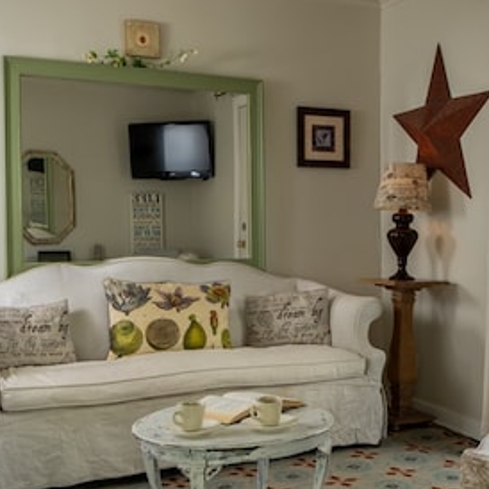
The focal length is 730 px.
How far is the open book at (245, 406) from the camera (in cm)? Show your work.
Edges: (204, 418), (304, 403)
Real span: about 35.8 cm
Span in the image = sqrt((304 - 204)^2 + (418 - 403)^2) = 101 px
Depth = focal length * real span / span in the image = 730 * 35.8 / 101 = 258.8 cm
